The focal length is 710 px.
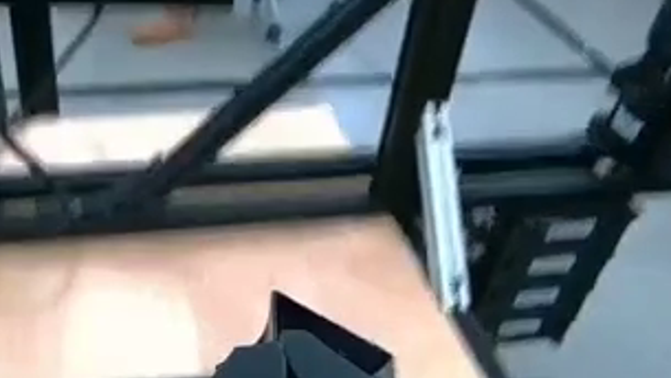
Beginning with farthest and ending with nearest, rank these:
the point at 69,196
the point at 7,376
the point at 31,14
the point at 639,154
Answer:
the point at 31,14
the point at 639,154
the point at 69,196
the point at 7,376

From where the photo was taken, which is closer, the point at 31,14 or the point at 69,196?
the point at 69,196

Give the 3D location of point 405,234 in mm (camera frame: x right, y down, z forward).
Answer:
(55, 38, 610)

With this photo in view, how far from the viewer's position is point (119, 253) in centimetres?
53.8

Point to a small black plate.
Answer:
(337, 337)

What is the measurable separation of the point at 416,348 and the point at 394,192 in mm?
147

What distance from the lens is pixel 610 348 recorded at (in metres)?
1.751

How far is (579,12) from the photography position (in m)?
3.345

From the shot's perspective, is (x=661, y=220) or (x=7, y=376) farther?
(x=661, y=220)

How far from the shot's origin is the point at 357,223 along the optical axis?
0.615 m

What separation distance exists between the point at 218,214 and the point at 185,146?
0.216 ft

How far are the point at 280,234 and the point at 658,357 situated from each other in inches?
56.93

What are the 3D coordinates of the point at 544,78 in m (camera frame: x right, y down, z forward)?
(0.741, -0.399, 2.806)

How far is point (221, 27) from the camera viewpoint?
106.74 inches

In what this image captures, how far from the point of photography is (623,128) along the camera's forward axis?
27.55 inches

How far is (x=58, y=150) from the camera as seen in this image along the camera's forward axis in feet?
2.085

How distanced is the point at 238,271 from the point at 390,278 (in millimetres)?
117

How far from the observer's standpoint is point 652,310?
188.5 centimetres
